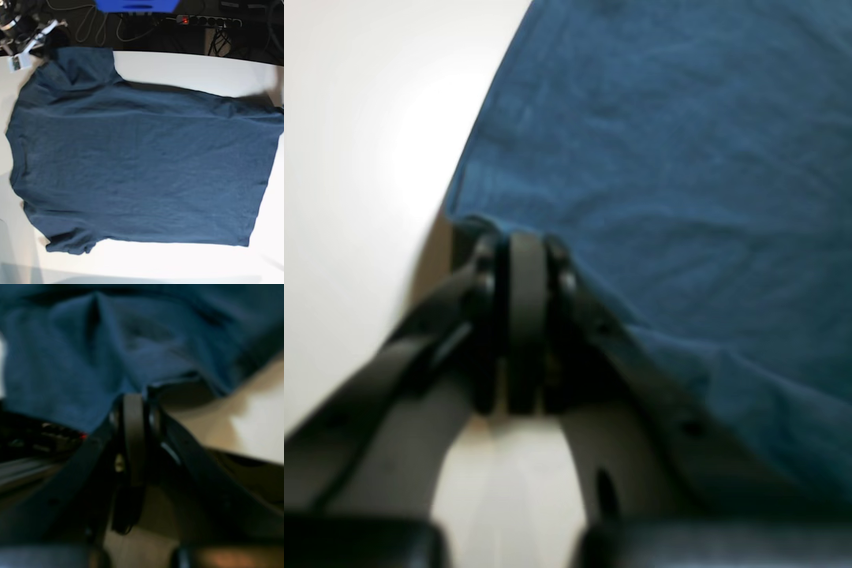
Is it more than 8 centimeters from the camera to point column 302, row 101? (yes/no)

Yes

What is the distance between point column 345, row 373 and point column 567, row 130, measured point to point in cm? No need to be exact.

17 centimeters

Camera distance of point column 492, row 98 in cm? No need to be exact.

22 centimeters

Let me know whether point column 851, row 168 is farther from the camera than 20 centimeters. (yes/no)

Yes

